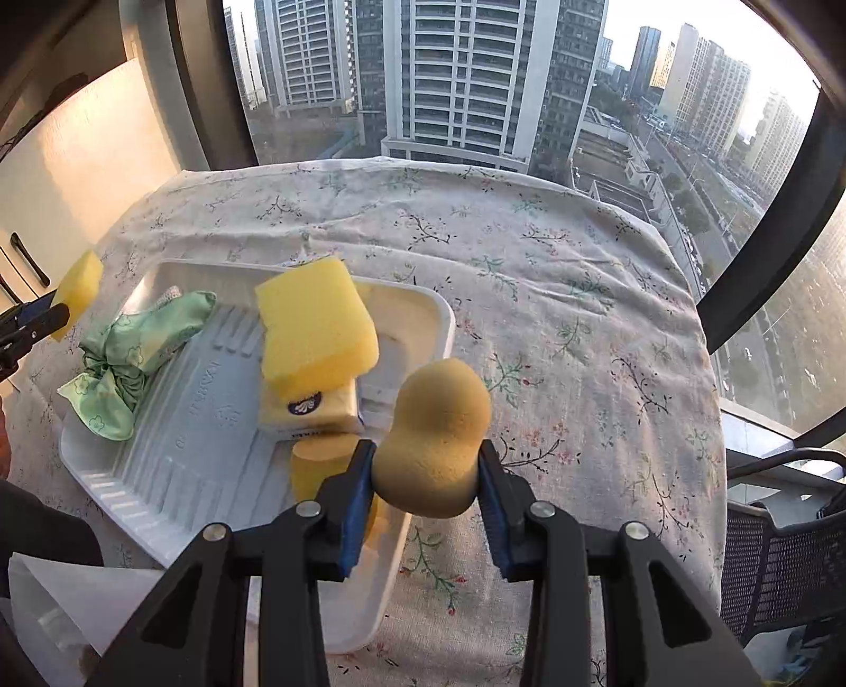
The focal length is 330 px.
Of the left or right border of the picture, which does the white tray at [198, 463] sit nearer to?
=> left
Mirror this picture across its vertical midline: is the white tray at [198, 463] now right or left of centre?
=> right
